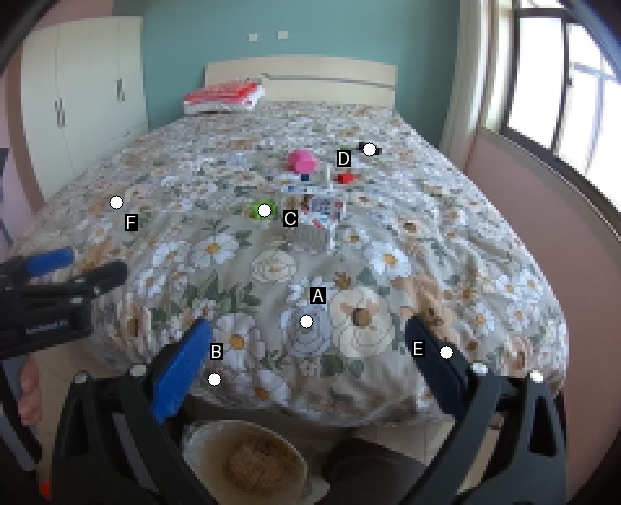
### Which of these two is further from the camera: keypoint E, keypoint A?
Keypoint A.

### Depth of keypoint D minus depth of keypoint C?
Approximately 12.8 inches.

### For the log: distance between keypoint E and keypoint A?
Approximately 8.2 inches.

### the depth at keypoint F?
Approximately 19.3 inches.

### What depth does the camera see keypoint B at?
Approximately 11.1 inches.

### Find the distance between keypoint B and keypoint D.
Approximately 31.4 inches.

